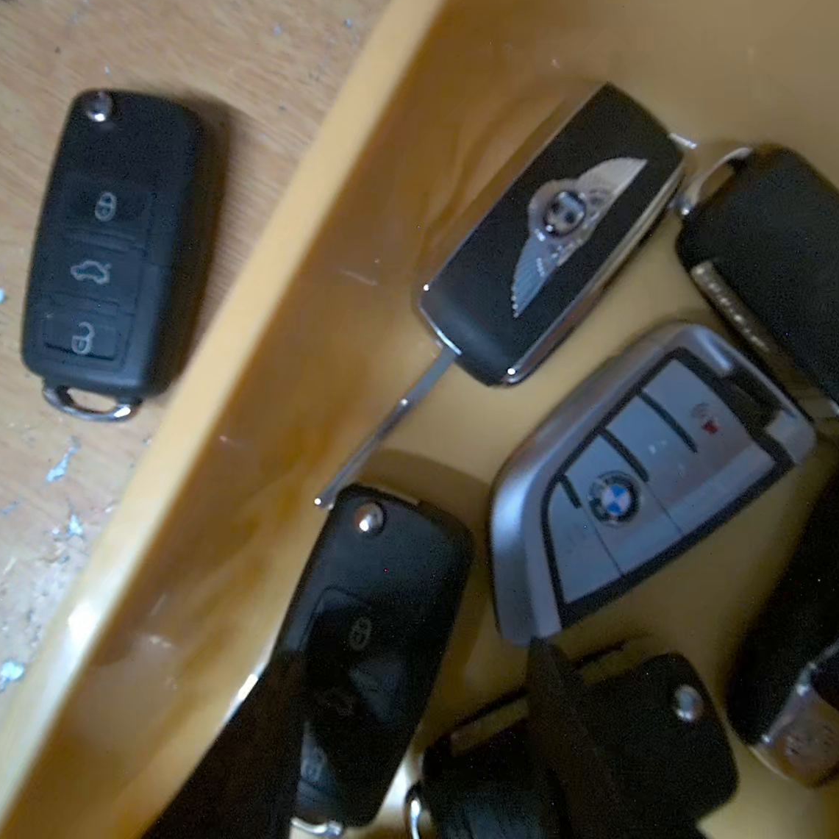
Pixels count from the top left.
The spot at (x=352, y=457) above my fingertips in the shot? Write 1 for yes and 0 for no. 1.
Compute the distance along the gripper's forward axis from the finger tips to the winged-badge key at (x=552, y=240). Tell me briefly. About 43 millimetres.
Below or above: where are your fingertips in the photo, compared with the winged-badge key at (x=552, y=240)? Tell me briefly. In the photo, the fingertips are below the winged-badge key at (x=552, y=240).
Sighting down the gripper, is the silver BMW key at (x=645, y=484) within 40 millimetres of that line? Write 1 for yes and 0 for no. 0
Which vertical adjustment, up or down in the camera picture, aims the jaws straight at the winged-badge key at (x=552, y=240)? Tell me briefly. Nudge it up.
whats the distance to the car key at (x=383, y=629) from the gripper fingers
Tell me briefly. About 9 millimetres.
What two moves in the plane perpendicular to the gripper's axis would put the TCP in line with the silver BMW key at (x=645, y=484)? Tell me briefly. Move 50 millimetres right and 25 millimetres up.
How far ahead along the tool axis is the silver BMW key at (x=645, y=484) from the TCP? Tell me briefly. Around 23 millimetres forward.
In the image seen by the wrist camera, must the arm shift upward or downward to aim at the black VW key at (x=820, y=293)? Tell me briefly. Looks like up.
